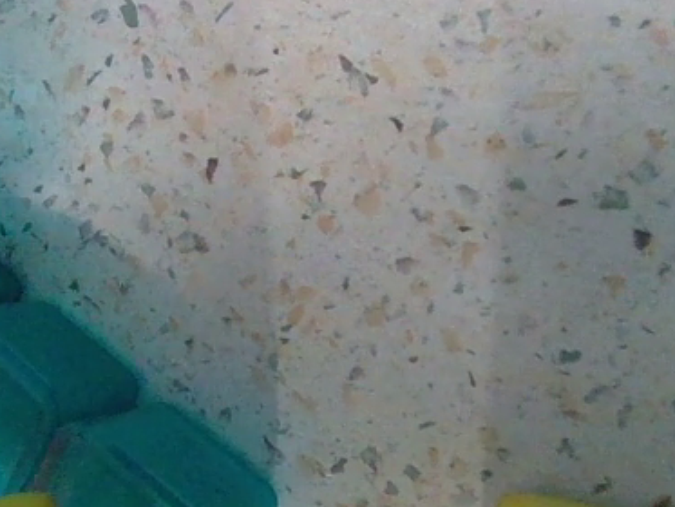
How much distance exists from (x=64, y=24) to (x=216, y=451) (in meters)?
0.075

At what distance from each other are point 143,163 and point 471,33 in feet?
0.175

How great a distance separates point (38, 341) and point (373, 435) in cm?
5.2

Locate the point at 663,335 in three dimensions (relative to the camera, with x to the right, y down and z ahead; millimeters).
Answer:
(38, 10, 87)

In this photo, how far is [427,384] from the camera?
0.318 feet

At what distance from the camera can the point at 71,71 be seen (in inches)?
4.57

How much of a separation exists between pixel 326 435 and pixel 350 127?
0.044 metres

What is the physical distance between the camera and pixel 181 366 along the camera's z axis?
110mm

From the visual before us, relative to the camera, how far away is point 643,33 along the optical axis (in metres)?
0.087

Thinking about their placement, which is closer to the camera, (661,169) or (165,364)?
(661,169)

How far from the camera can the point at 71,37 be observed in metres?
0.116

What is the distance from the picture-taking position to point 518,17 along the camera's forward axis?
9.2 cm

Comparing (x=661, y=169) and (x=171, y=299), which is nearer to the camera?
(x=661, y=169)

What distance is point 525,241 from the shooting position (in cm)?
9.2

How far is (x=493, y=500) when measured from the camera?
0.310ft

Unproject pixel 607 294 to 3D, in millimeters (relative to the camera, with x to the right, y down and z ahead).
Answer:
(33, 5, 89)

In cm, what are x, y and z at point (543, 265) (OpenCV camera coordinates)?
(2.6, 0.2, 9.2)

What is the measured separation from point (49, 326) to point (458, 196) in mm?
67

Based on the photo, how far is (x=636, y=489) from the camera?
8.9 centimetres

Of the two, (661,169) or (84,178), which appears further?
(84,178)

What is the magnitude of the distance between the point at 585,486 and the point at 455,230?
1.41 inches
